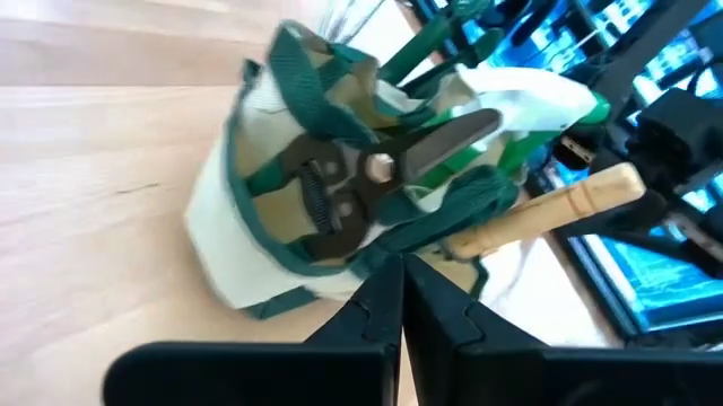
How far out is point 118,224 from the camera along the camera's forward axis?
0.20 metres

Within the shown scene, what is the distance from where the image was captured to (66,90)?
0.705 ft

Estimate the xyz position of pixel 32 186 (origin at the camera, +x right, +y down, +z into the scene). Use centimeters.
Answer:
(-16.9, -1.0, 18.4)

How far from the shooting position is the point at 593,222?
0.32m

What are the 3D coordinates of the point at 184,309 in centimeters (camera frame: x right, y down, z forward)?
(-10.0, 5.8, 20.2)

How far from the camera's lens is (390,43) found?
1.671ft

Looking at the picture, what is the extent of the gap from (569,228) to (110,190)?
35.0 centimetres

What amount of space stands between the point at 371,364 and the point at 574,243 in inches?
23.82

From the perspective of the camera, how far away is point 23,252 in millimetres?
170

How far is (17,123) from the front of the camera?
19.2 cm

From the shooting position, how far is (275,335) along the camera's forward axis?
0.748 ft

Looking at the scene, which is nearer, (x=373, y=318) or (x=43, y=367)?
(x=373, y=318)

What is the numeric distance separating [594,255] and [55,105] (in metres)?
0.67

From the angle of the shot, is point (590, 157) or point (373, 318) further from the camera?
point (590, 157)

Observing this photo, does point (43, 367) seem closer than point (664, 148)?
Yes

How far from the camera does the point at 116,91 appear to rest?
9.20 inches

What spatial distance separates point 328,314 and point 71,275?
14.9cm

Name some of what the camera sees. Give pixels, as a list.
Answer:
- pruning shears [373,170]
